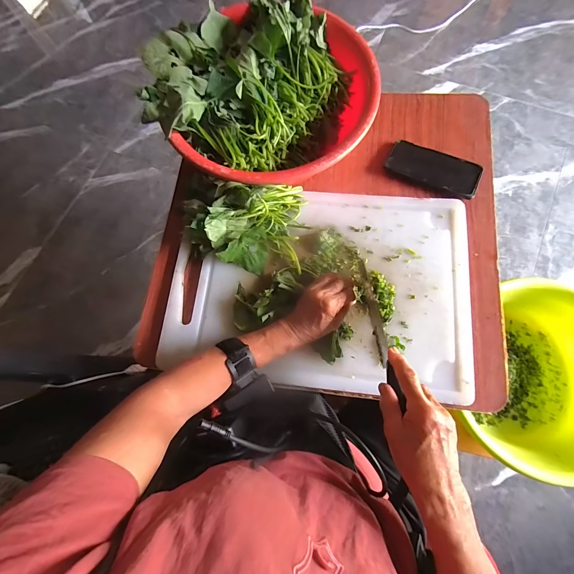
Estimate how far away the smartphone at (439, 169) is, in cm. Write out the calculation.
Opposite edges: (388, 156), (477, 185)
Real size across the view ≈ 17.0 cm
Apparent size = √((477 − 388)² + (185 − 156)²) = 94 px
Focal length ≈ 290 px
Distance = focal length × real size ÷ apparent size = 290 × 17.0 ÷ 94 = 52.4 cm
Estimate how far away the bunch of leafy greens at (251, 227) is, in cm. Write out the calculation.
Opposite edges: (186, 225), (300, 225)
Real size across the view ≈ 18.8 cm
Apparent size = 300 − 186 = 114 px
Distance = focal length × real size ÷ apparent size = 290 × 18.8 ÷ 114 = 47.8 cm
